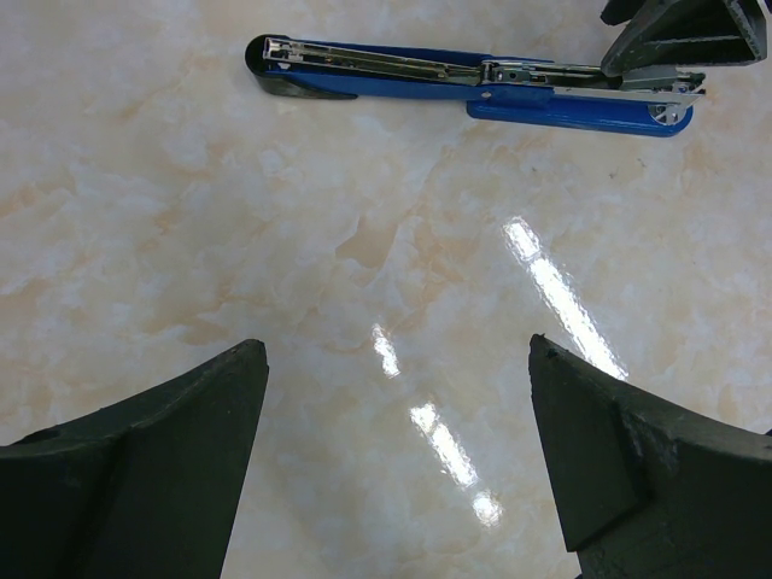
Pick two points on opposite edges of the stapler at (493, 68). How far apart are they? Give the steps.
True size ≈ 25.7 cm
Endpoints: (249, 68), (676, 68)
Size in the image = 676 − 249 = 427 px
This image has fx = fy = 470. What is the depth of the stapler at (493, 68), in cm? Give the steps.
Distance = focal length × true size / size in the image = 470 × 25.7 / 427 = 28.3 cm
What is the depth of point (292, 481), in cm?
27.8
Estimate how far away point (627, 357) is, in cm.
30.2
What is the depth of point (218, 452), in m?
0.110
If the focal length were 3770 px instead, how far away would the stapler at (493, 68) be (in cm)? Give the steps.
Distance = focal length × true size / size in the image = 3770 × 25.7 / 427 = 226.9 cm
